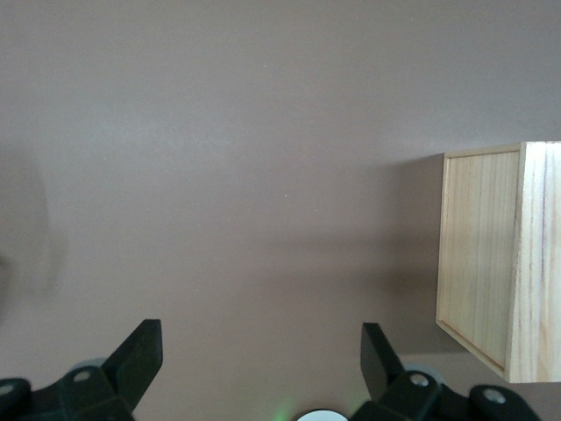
Q1. Which is farther away in this picture, the spot at (86, 246) or the box? Tell me briefly. Not visible? Then just say not visible.
A1. Probably the spot at (86, 246).

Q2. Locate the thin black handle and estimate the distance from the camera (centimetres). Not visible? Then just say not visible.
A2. not visible

Q3. What is the range offset of the spot at (263, 204) behind the spot at (78, 382)? Tell me briefly.
A3. 55.3 cm more distance.

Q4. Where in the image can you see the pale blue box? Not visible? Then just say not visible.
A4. not visible

